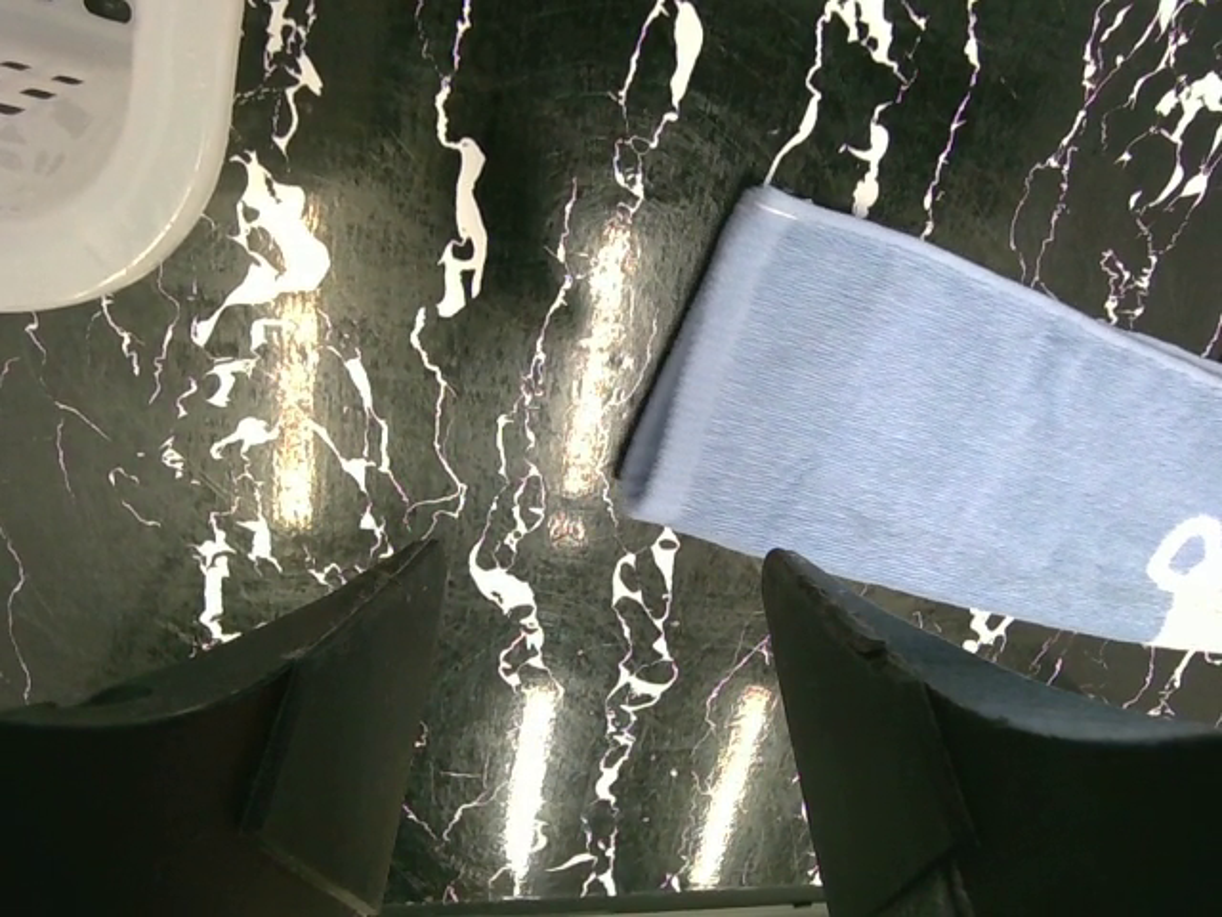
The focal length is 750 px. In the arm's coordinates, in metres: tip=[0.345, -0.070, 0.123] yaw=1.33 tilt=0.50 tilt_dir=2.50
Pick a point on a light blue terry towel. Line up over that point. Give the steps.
Light blue terry towel: pixel (871, 405)
Going straight down, the gripper lands at: (539, 391)
Error right in the image ≈ 0.122 m
Error up in the image ≈ -0.010 m
Image right, in the arm's axes = (cos(yaw), sin(yaw)) = (cos(1.33), sin(1.33)) = (0.238, 0.971)
Image up, in the arm's axes = (-sin(yaw), cos(yaw)) = (-0.971, 0.238)
Move = error right · image right + error up · image up = 0.122 · (0.238, 0.971) + (-0.010) · (-0.971, 0.238) = (0.039, 0.116) m
Goal = tip + move = (0.345, -0.070) + (0.039, 0.116) = (0.384, 0.046) m
Distance to move = √(0.039² + 0.116²) = 0.122 m
Lined up to begin with (within 0.02 m)? 0.122 ≥ 0.02, so no
